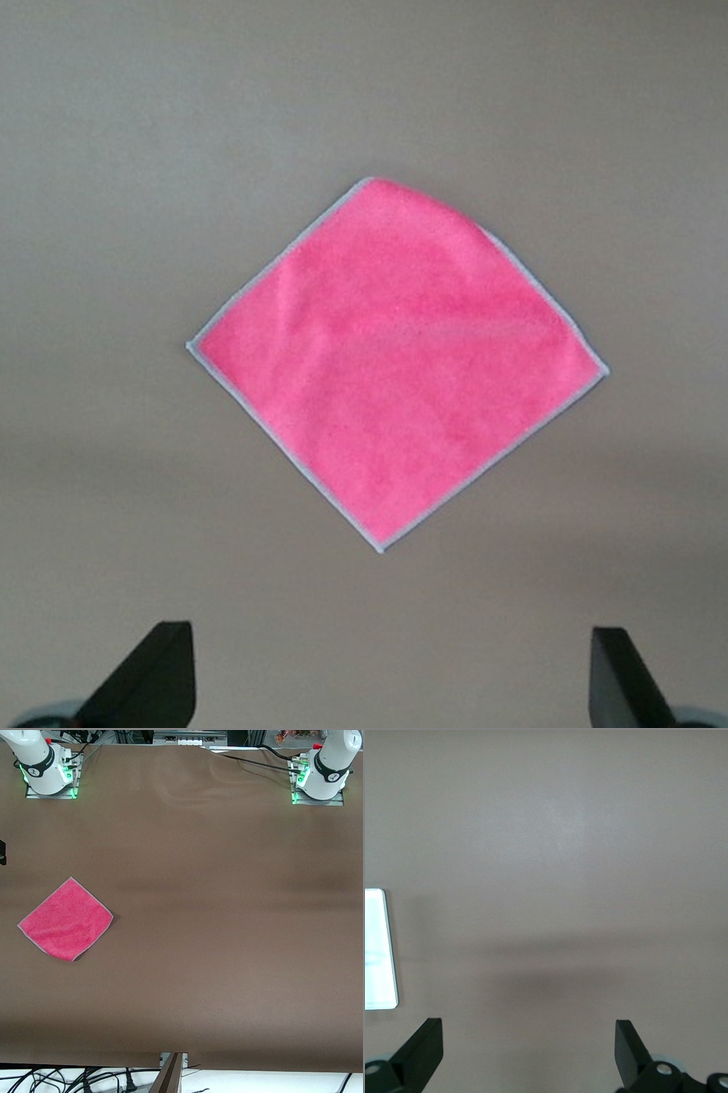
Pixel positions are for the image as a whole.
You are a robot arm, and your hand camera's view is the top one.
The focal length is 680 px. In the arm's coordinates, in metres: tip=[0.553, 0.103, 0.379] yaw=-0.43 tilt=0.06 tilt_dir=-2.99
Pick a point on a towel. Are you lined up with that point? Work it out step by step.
Towel: pixel (398, 364)
Spot straight below the gripper: (449, 398)
Gap right in the image ≈ -0.039 m
Gap up in the image ≈ 0.027 m
Image right, in the arm's axes = (cos(yaw), sin(yaw)) = (cos(-0.43), sin(-0.43)) = (0.909, -0.417)
Image up, in the arm's axes = (-sin(yaw), cos(yaw)) = (0.417, 0.909)
Move = gap right × image right + gap up × image up = -0.039 × (0.909, -0.417) + 0.027 × (0.417, 0.909) = (-0.024, 0.041) m
New position = tip + move = (0.553, 0.103) + (-0.024, 0.041) = (0.529, 0.144) m
Length of the move = √((-0.024)² + 0.041²) = 0.048 m
Lined up (within 0.02 m)? 0.048 ≥ 0.02, so no
